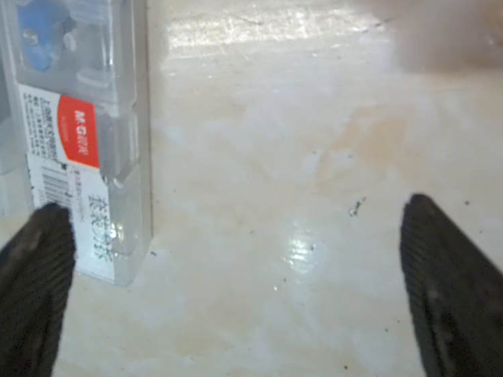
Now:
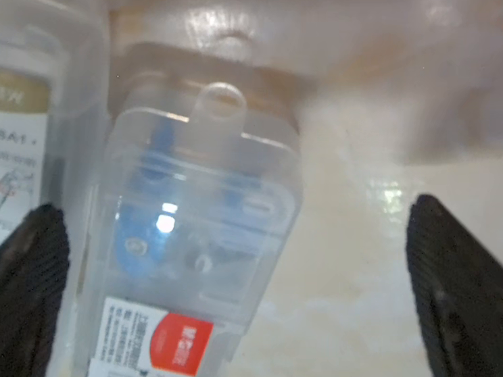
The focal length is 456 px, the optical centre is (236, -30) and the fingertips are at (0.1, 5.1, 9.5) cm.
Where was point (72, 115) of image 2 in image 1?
out of view
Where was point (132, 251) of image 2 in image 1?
[27, 41]
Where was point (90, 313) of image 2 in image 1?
[14, 107]
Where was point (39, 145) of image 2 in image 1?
out of view
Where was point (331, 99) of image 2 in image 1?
out of view
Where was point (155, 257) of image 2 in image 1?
[40, 42]
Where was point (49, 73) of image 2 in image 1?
out of view
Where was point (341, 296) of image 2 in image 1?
[230, 115]
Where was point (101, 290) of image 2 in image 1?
[14, 80]
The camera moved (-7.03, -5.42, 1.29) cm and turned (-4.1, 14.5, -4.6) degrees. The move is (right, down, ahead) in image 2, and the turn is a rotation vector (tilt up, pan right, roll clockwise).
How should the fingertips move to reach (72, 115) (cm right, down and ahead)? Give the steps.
Match in image 1: out of view, so can't triangulate
Estimated depth ≈ 8.7 cm
Right of the camera ≈ -3.2 cm
Down from the camera ≈ 2.6 cm
Offset = (right, down, depth) - fingertips = (-3.2, 2.6, 8.7) - (0.1, 5.1, 9.5) = (-3.3, -2.5, -0.8) cm
Is that point where the fingertips would close? no
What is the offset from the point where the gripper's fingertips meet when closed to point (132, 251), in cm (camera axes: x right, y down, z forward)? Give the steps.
Match in image 1: (27, 41)
Lens distortion: small
Corrected for the turn = (27, 41) rotated by (4.1, -14.5, 4.6) degrees = (-137, -8)
Shift in x = -137 - 132 = -269 px
Pixels from centre = -137 - 236 = -373 px
Depth = (focal length * move right - pixels from centre * move ahead) / shift = (456 * (-7.03) - (-373) * 1.29) / (-269) = (-3205.68 - (-481.17)) / (-269) = -2724.51 / (-269) = 10.1 cm
Right of the camera ≈ -2.3 cm
Down from the camera ≈ 5.8 cm
Offset = (right, down, depth) - fingertips = (-2.3, 5.8, 10.1) - (0.1, 5.1, 9.5) = (-2.4, 0.7, 0.6) cm
Is that point where the fingertips would close? maybe
